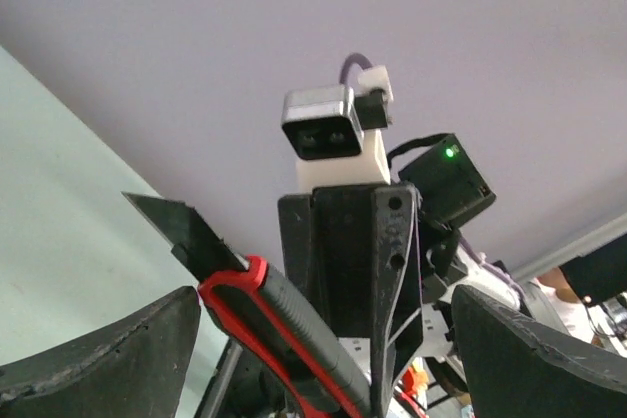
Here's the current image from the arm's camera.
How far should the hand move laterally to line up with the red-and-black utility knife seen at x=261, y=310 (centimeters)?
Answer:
Left by 2cm
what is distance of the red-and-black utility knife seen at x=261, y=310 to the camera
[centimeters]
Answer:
~15cm
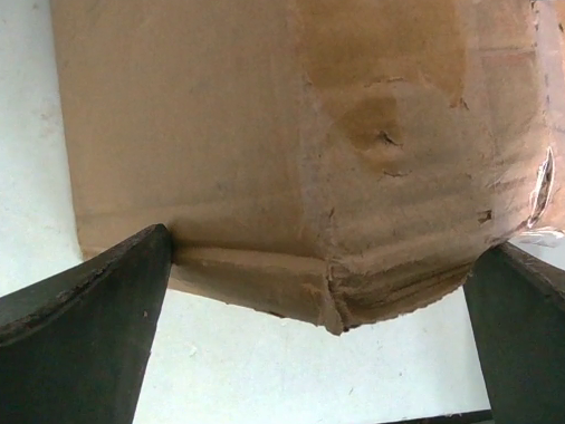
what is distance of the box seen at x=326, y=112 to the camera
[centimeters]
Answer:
~9cm
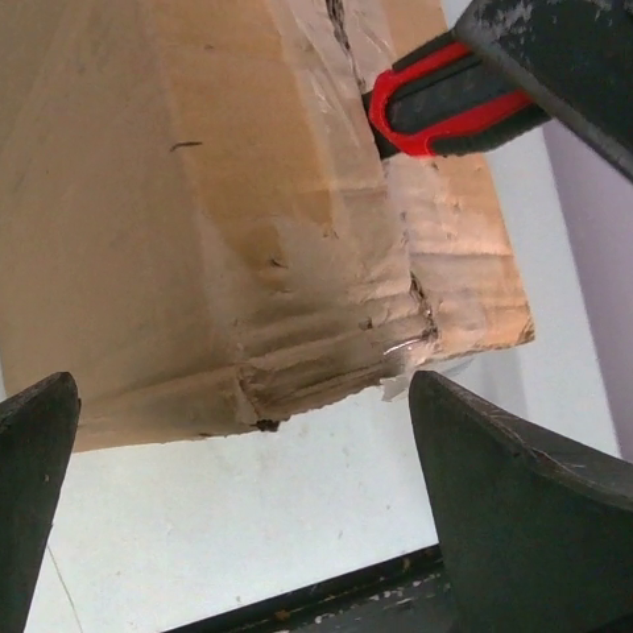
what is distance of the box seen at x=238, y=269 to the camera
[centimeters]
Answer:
~12cm
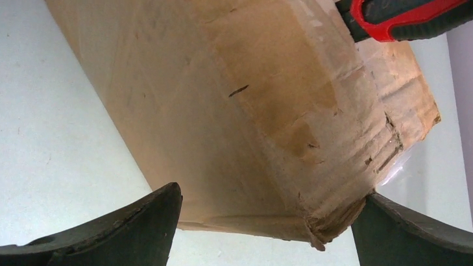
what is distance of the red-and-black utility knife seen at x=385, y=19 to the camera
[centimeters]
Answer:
~11cm
